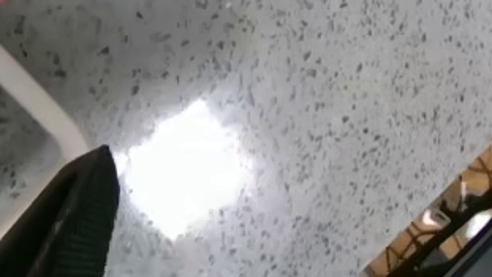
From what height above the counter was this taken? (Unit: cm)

19.2

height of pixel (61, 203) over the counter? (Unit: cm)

9.2

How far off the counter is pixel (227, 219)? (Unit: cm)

0.0

